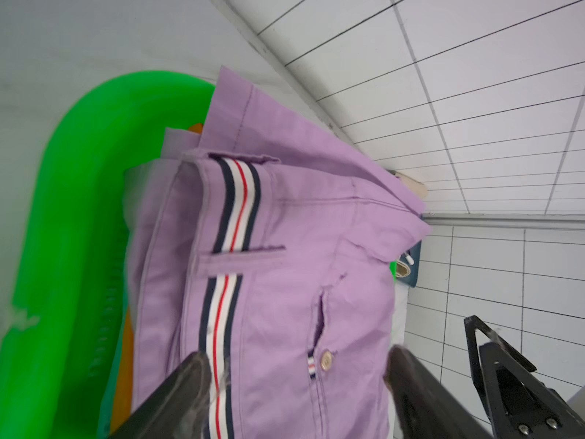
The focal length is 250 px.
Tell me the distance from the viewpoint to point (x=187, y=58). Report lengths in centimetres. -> 22.4 cm.
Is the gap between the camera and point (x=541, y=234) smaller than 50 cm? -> Nope.
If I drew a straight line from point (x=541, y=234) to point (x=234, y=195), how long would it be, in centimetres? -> 88.1 cm.
